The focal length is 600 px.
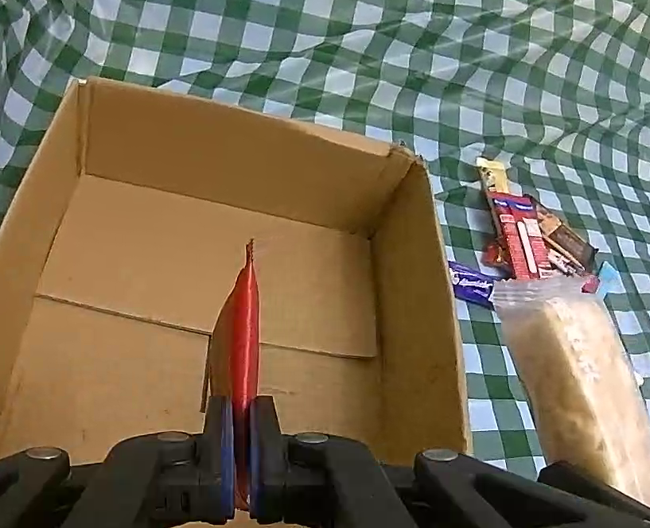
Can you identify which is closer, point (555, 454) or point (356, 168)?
point (555, 454)

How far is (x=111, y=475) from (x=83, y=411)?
304mm

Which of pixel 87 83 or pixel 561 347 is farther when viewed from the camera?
pixel 87 83

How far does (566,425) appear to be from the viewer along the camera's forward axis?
18.8 cm

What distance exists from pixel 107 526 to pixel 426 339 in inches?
13.47

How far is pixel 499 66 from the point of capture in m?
0.701

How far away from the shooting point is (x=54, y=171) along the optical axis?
38.8 cm

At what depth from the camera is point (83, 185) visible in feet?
1.528

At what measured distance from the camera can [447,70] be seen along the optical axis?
0.683 m

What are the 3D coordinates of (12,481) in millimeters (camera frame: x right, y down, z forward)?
(-48, 34, 79)

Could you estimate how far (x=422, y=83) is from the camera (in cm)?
68.2

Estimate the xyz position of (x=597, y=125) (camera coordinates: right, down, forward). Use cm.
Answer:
(40.0, -19.7, 77.9)

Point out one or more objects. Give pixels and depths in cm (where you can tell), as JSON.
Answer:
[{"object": "thin red packet", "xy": [248, 324]}, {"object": "open cardboard box", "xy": [228, 180], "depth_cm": 48.6}]

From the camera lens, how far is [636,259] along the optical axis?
695 millimetres

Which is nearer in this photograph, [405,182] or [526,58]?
[405,182]

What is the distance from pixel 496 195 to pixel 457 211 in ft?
0.152

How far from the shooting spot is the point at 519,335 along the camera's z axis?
0.673 feet

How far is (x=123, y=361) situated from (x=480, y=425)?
292 millimetres
